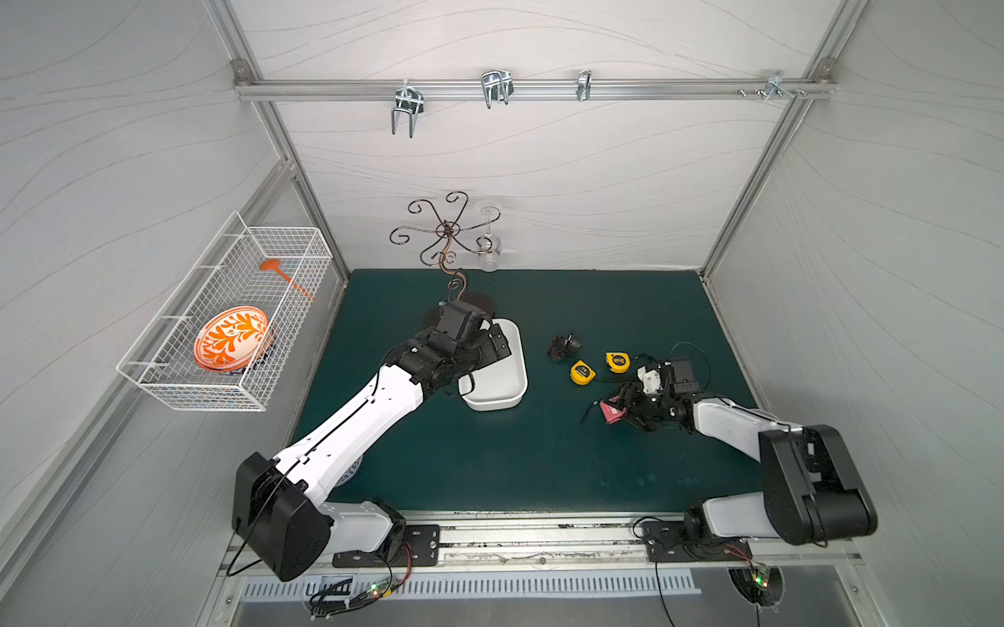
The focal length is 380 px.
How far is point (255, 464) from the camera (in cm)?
41.4
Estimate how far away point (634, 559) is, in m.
0.743
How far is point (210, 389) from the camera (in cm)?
55.2
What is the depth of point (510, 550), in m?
0.748
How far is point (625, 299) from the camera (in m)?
1.185
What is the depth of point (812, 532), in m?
0.428
